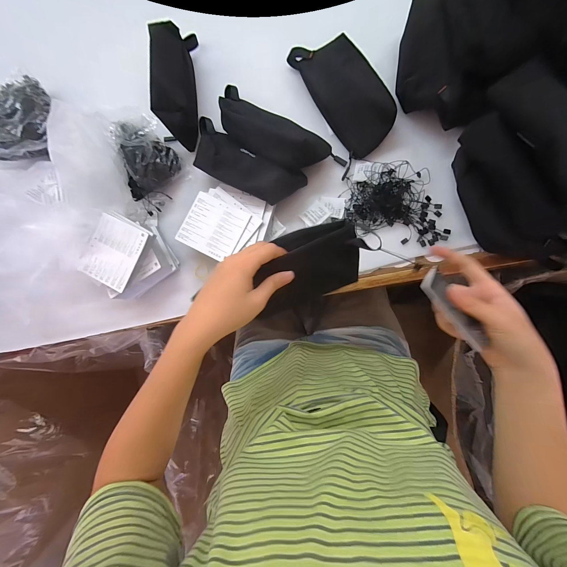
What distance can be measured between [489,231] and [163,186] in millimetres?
522

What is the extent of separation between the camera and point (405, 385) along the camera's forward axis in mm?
384

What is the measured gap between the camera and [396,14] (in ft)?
1.339

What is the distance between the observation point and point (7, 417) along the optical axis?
26.95 inches

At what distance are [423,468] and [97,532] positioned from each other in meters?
0.296

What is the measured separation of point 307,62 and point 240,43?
15.7cm

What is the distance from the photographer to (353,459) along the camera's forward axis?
250 mm

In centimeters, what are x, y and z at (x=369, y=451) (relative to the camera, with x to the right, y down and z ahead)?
(9.0, 17.5, 26.8)

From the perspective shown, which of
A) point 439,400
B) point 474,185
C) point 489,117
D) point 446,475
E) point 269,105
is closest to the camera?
point 446,475

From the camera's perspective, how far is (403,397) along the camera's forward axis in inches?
14.38

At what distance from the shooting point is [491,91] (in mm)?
314

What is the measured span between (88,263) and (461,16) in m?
0.630

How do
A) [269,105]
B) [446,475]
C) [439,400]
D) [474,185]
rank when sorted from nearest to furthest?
1. [446,475]
2. [474,185]
3. [269,105]
4. [439,400]

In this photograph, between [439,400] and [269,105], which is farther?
[439,400]

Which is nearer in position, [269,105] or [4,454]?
[269,105]

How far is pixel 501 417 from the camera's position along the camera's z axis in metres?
0.290

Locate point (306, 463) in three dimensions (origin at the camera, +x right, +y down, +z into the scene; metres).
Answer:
(0.023, 0.177, 0.252)

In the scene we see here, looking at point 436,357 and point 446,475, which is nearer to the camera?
point 446,475

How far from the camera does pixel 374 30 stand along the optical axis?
42.5cm

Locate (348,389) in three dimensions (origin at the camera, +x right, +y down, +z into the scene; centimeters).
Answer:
(8.7, 14.2, 34.5)

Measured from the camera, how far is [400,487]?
0.217m

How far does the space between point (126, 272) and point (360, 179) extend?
39.6cm

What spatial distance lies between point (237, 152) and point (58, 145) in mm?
251
